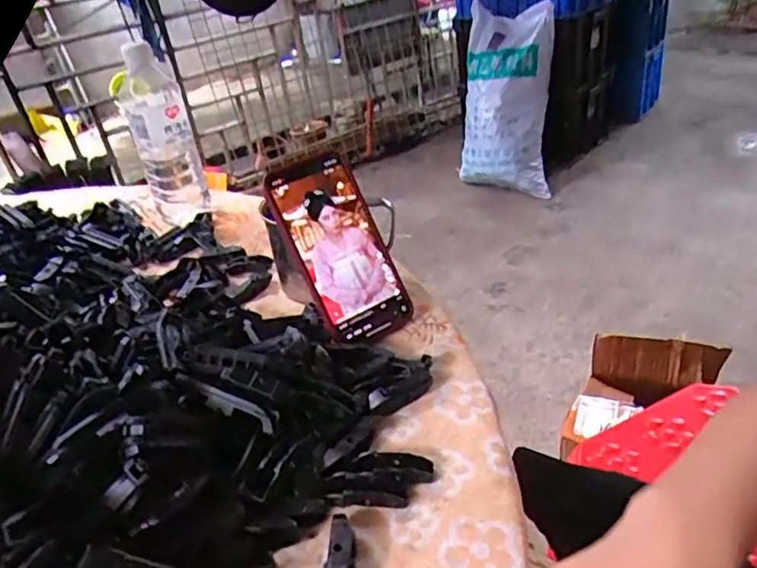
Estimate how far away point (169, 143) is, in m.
0.658
